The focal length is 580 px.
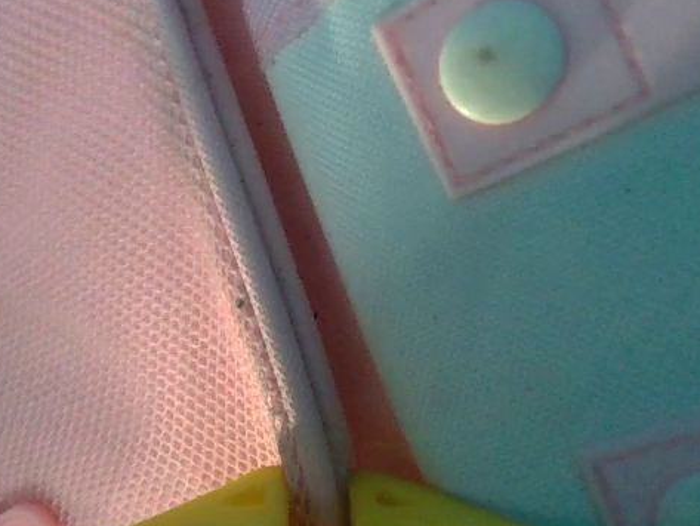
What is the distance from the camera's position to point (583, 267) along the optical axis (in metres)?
0.06

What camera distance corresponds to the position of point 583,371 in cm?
6.6

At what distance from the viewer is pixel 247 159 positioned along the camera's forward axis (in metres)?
0.09

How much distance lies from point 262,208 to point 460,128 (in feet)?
0.11

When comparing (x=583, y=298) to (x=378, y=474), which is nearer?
(x=583, y=298)

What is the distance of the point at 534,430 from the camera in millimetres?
69

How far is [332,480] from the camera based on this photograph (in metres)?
0.08

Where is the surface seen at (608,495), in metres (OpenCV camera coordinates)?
(0.029, 0.026, 0.066)

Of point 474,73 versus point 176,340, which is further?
point 176,340

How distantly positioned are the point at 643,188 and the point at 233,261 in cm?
5.2

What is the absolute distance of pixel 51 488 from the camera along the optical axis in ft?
0.34

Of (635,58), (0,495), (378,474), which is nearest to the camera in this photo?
(635,58)

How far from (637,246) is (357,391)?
0.04 metres

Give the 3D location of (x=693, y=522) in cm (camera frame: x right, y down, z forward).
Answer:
(3.6, 2.7, 6.2)

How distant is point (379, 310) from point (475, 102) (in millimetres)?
29

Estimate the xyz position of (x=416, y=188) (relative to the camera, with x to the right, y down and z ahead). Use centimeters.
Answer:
(0.8, -0.9, 7.1)

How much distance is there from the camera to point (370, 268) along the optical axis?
0.252ft

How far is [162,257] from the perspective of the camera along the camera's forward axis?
0.09 meters

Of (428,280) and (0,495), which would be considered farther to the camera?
(0,495)

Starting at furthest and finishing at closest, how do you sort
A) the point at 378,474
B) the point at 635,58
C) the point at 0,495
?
the point at 0,495 > the point at 378,474 > the point at 635,58

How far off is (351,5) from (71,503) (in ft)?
0.32

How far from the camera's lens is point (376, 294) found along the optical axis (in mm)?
77

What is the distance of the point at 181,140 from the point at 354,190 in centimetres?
2.9
